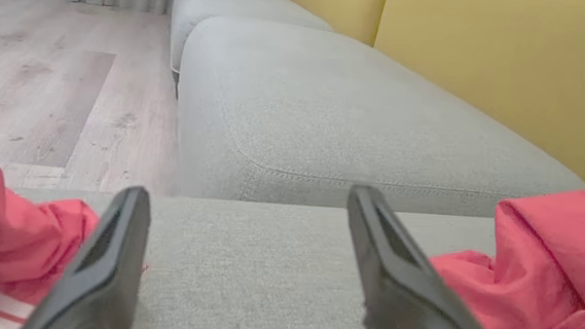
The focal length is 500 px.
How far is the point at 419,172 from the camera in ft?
2.13

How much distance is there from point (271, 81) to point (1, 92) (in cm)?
109.7

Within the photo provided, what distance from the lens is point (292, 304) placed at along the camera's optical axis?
11.25 inches

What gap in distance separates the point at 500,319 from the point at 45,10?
3.07 meters

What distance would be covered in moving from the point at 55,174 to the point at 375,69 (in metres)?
0.76

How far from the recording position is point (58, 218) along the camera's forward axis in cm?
25.7

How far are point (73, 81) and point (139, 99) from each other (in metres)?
0.26

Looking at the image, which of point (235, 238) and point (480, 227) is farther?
point (480, 227)

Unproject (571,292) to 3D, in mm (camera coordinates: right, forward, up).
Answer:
(136, 257, -63)

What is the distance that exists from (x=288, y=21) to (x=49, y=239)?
4.870 ft

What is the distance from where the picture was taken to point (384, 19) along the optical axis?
1.63 meters

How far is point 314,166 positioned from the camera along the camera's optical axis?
607 millimetres

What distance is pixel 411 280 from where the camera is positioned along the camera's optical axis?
0.261 ft

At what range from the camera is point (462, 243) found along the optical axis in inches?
16.21

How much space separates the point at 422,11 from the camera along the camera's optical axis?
1409 millimetres

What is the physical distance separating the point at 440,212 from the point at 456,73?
65.4cm

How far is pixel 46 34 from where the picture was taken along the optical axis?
7.418 ft

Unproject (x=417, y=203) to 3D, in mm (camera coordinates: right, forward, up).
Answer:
(153, 635, -48)

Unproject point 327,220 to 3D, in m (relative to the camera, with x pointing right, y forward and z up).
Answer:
(0.027, 0.403, -0.045)
